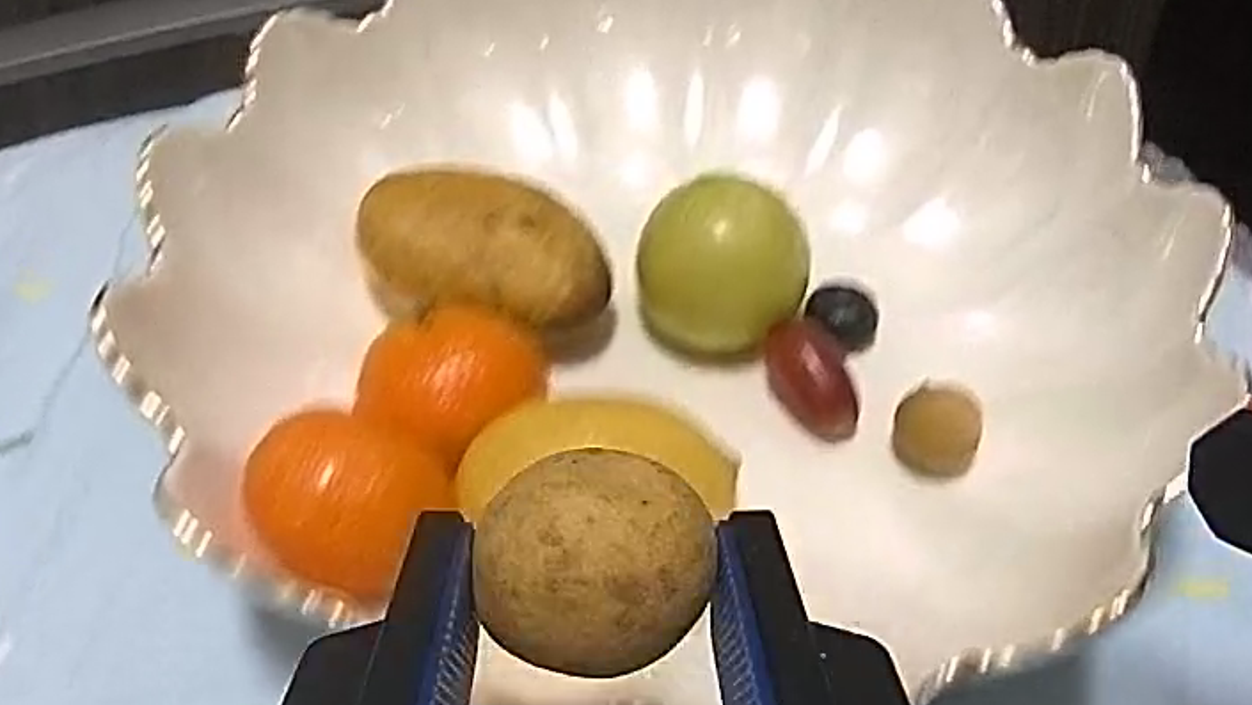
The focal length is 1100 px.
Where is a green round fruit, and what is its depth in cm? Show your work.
Position in the image: (718, 256)
Opposite edges: (722, 174), (722, 356)
Apparent size = 356 - 174 = 182 px
Actual size ≈ 4.8 cm
Distance = focal length * actual size / apparent size = 1100 * 4.8 / 182 = 29.0 cm
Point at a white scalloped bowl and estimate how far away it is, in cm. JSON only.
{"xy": [965, 176], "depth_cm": 32.6}
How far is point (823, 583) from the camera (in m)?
0.25
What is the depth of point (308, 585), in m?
0.20
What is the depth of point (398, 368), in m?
0.25
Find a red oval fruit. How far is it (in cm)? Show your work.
Position in the image: (807, 370)
Opposite edges: (788, 318), (830, 438)
Apparent size = sqrt((830 - 788)^2 + (438 - 318)^2) = 127 px
Actual size ≈ 3.3 cm
Distance = focal length * actual size / apparent size = 1100 * 3.3 / 127 = 28.6 cm
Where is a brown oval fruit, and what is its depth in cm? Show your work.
Position in the image: (590, 546)
Opposite edges: (580, 676), (605, 452)
Apparent size = sqrt((605 - 580)^2 + (676 - 452)^2) = 225 px
Actual size ≈ 2.4 cm
Distance = focal length * actual size / apparent size = 1100 * 2.4 / 225 = 11.7 cm
